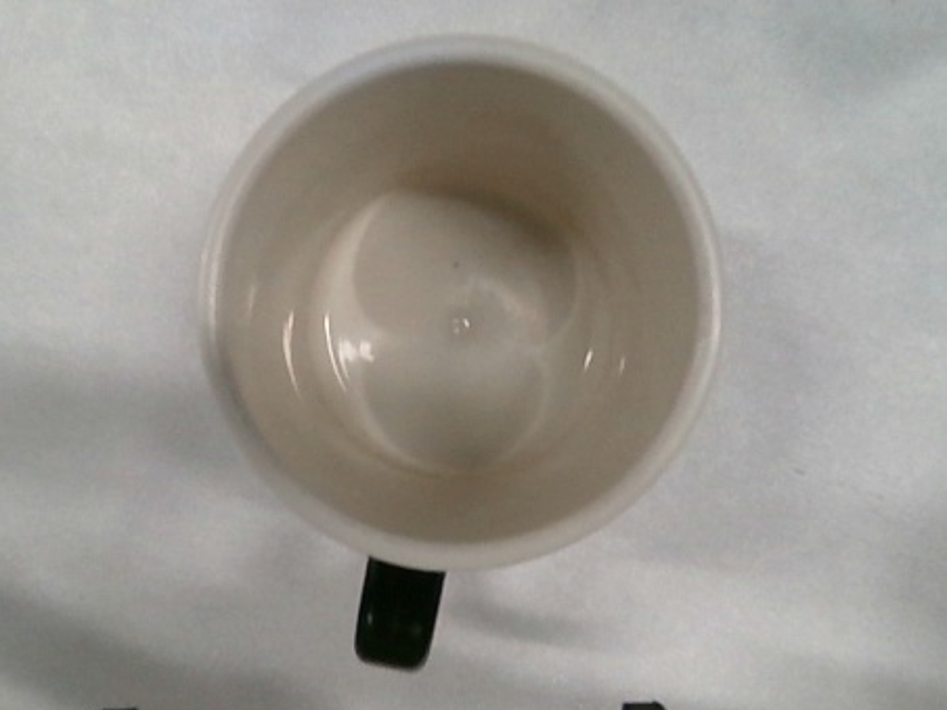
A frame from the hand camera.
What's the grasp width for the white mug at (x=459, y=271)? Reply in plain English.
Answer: Approximately 108 millimetres.
